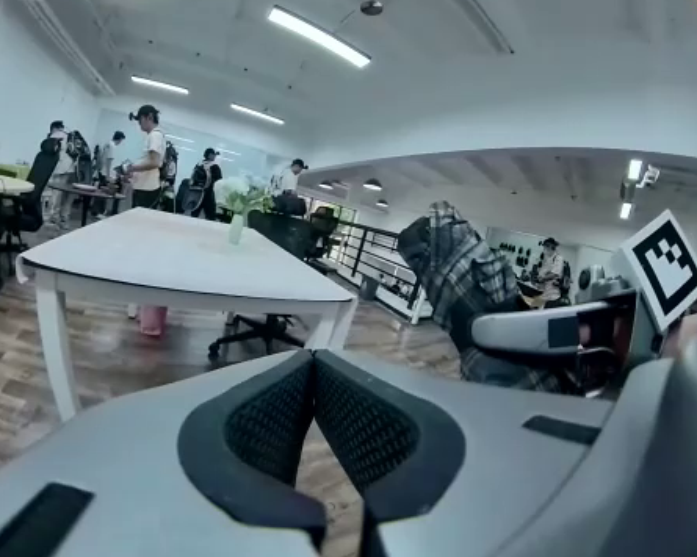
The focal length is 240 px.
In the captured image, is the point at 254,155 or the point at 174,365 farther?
the point at 254,155

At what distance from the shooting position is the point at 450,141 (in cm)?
307.2

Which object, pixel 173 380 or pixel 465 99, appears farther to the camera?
pixel 465 99

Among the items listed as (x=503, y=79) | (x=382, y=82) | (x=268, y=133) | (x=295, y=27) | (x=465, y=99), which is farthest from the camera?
(x=268, y=133)

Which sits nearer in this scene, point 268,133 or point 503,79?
point 503,79

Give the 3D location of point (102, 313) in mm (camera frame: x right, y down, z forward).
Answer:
(-1728, 339, 1183)

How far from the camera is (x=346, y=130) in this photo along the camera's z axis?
5.143m

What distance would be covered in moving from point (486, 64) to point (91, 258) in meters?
4.325

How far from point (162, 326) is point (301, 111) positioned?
6733mm

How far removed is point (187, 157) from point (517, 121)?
6.911 meters

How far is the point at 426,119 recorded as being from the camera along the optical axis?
336.7 cm

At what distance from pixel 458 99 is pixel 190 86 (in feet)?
20.635

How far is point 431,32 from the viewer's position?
2.194 meters

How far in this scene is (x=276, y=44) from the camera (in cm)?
302.4

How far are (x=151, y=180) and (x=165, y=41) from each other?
177.19 inches

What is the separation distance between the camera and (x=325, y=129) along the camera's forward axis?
5.877m

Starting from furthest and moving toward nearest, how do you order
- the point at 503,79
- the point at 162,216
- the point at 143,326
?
the point at 503,79
the point at 143,326
the point at 162,216

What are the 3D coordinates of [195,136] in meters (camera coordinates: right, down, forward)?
(-3.980, -3.660, 4.681)

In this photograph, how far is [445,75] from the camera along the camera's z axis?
2842mm

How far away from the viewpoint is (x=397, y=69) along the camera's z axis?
3235mm

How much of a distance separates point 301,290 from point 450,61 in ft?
14.075

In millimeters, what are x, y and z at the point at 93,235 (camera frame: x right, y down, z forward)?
(-737, -95, 448)

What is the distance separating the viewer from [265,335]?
154.4 centimetres
